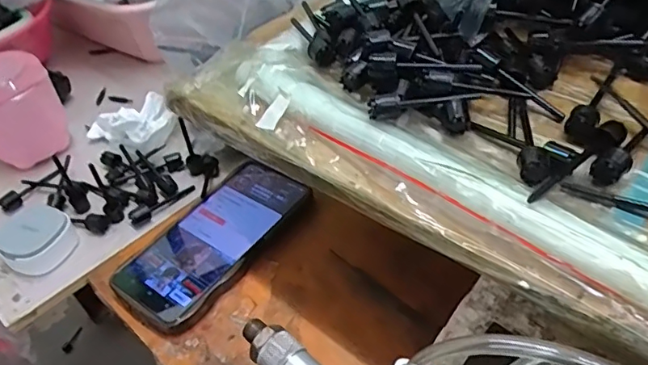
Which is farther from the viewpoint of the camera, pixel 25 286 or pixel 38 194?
pixel 38 194

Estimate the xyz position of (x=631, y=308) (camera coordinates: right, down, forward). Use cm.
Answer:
(12.1, 4.9, 21.2)

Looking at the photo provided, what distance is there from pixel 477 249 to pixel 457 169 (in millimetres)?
40

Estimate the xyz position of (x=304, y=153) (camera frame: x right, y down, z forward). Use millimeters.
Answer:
(-11, -17, 312)

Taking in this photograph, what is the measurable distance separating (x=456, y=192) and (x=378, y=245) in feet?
0.473

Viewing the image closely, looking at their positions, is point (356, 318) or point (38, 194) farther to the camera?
point (38, 194)

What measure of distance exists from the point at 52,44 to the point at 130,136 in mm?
231

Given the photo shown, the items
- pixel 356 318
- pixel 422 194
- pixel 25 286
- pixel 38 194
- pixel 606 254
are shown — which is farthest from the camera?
pixel 38 194

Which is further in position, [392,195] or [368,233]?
[368,233]

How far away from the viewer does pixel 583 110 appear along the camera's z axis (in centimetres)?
29.3

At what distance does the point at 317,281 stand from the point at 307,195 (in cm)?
8.4

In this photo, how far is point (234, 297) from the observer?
40.0cm

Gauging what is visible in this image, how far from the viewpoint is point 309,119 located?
0.314m

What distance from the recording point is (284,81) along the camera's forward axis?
33.5cm

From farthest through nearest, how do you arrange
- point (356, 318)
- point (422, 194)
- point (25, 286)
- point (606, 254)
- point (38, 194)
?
point (38, 194), point (25, 286), point (356, 318), point (422, 194), point (606, 254)

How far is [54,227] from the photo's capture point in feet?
1.412

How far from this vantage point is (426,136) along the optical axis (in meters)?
0.298

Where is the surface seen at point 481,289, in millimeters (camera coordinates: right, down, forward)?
(97, 66, 330)

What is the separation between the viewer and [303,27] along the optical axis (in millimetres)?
380

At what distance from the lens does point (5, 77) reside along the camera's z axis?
45.7 cm

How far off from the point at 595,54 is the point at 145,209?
0.368m

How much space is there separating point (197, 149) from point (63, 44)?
0.961 ft

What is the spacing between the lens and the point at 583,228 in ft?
0.752
